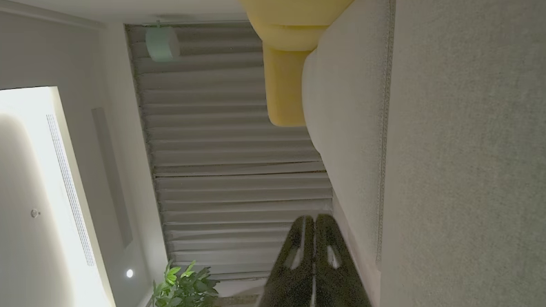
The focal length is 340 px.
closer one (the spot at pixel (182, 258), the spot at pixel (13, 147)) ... spot at pixel (13, 147)
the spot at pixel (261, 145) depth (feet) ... 12.6
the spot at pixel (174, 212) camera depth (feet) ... 13.3
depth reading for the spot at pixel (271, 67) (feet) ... 9.2
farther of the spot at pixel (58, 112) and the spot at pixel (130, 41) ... spot at pixel (130, 41)
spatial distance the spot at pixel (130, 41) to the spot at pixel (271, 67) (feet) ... 5.6
